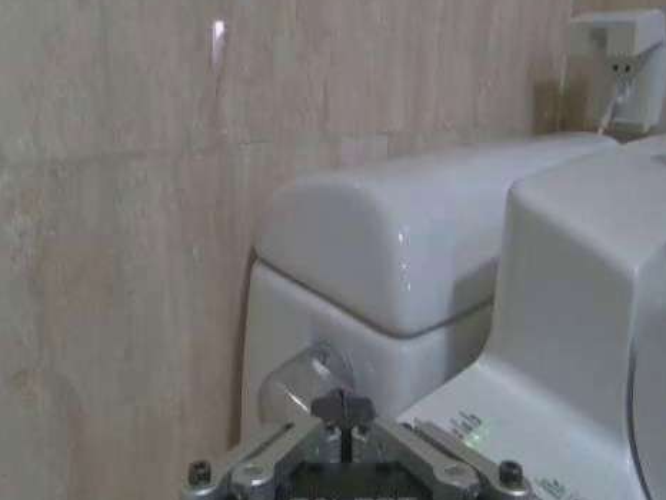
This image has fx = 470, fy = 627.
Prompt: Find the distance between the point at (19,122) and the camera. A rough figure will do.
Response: 26 centimetres.

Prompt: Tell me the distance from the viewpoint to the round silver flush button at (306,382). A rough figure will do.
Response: 27 centimetres.

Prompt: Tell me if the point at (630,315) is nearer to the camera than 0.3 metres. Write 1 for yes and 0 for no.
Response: 1

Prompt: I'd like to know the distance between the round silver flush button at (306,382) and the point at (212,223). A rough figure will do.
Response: 14 centimetres.

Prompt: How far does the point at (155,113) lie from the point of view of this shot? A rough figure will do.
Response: 32 centimetres.

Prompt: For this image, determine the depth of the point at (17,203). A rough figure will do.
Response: 27 centimetres.

